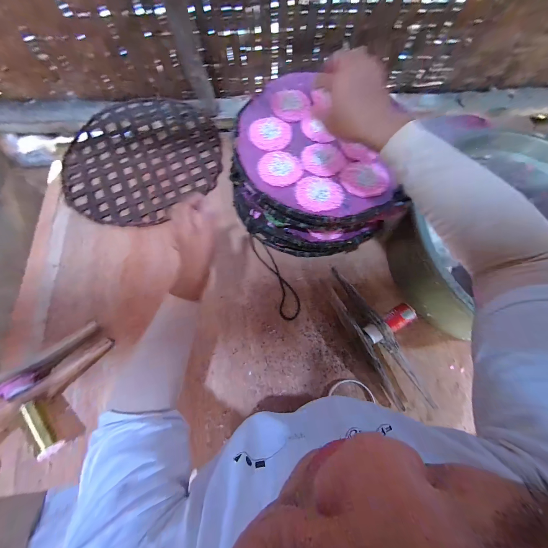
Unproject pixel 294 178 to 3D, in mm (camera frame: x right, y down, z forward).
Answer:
(36, -168, 416)

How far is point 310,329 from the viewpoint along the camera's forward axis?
47.2 cm

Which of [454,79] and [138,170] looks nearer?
[138,170]

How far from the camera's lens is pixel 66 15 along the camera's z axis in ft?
1.726

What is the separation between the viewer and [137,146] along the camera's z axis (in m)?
0.614

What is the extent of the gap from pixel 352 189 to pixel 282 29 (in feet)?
1.666

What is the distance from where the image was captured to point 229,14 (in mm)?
566

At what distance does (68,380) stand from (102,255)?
0.792 feet

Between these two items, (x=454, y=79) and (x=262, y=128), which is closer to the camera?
(x=262, y=128)

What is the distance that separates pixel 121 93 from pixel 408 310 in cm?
94.4

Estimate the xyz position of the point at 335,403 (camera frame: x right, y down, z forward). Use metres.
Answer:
(0.086, 0.180, 0.330)

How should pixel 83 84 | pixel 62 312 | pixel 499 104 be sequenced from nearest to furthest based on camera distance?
1. pixel 62 312
2. pixel 83 84
3. pixel 499 104

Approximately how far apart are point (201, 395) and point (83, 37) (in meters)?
0.865

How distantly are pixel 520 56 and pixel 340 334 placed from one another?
0.928m

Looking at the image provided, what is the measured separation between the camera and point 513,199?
9.39 inches

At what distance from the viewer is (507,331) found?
21.1cm

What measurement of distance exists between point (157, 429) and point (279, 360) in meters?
0.234

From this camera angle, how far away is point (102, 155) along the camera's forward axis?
0.601m

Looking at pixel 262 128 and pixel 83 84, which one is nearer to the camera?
pixel 262 128

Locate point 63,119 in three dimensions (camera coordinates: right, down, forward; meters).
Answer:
(-0.603, -0.443, 0.677)

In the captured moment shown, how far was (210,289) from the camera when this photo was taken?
1.598 ft

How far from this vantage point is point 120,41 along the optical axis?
588 mm

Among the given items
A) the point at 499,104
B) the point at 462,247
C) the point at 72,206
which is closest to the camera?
the point at 462,247
